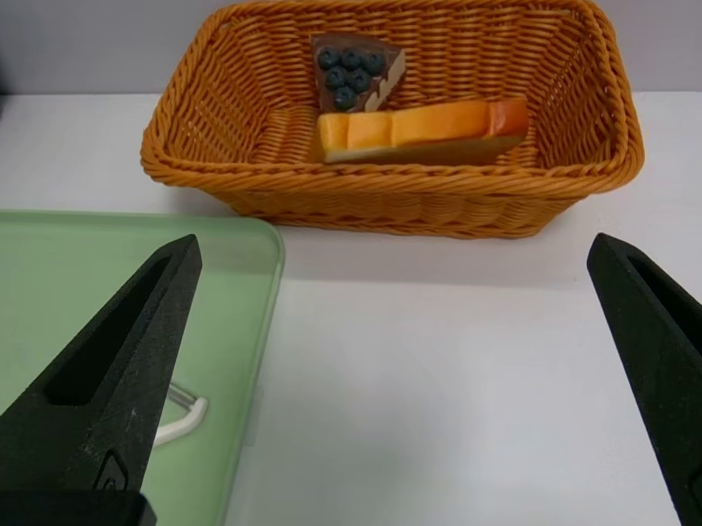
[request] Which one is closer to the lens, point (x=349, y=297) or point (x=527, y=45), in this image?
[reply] Point (x=349, y=297)
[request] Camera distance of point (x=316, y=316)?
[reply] Approximately 0.335 metres
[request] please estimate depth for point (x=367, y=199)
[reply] Approximately 0.324 metres
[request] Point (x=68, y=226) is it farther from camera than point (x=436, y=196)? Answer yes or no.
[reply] Yes
